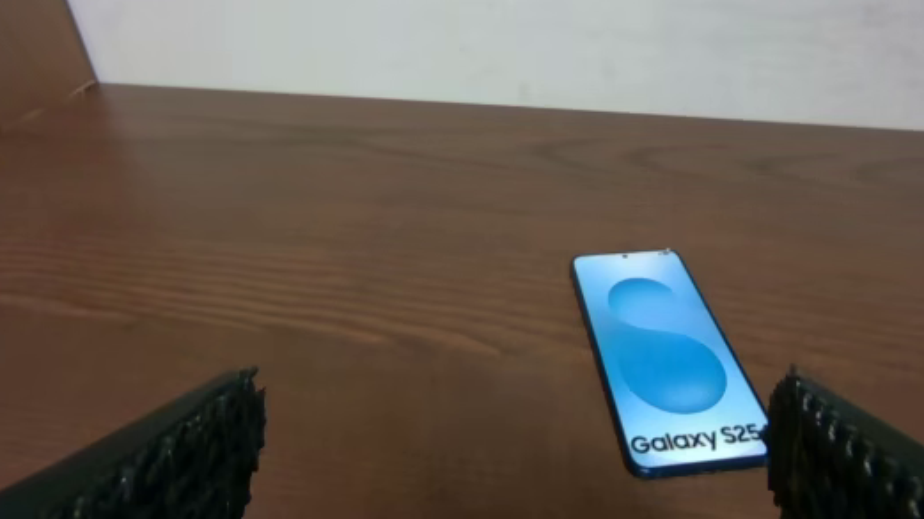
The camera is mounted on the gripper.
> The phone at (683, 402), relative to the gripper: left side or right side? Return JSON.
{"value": "right"}
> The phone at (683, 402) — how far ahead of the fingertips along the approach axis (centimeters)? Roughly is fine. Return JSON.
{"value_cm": 14}
